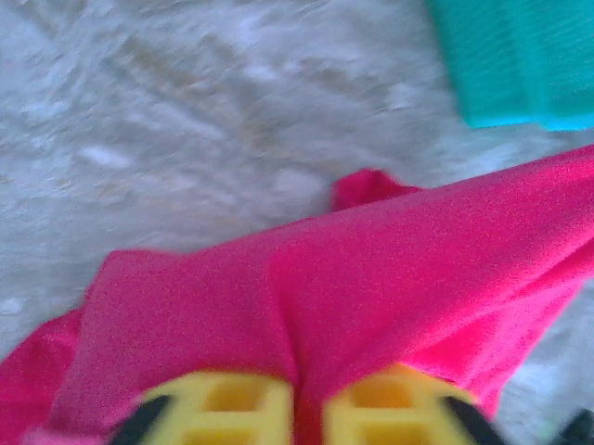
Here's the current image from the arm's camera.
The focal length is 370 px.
Operator: State the distance between the gripper fingertips and the teal basket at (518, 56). Measure in cm. Format: JSON
Robot: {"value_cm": 39.7}
